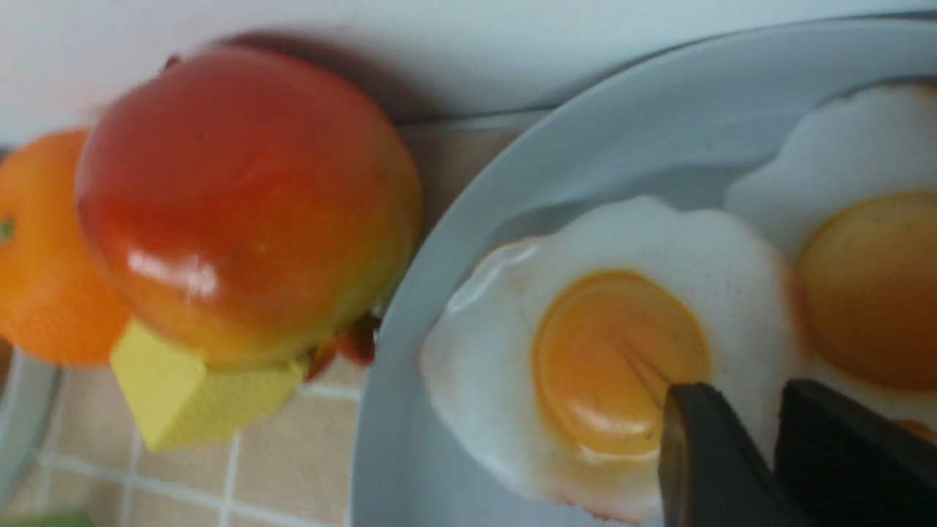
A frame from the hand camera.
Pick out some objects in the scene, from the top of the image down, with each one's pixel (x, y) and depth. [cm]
gray plate: [678, 126]; 15.1 cm
fried egg: [849, 197]; 13.4 cm
orange fruit: [56, 305]; 19.3 cm
fried egg: [553, 366]; 15.1 cm
gray plate: [28, 391]; 25.2 cm
yellow block: [175, 400]; 18.5 cm

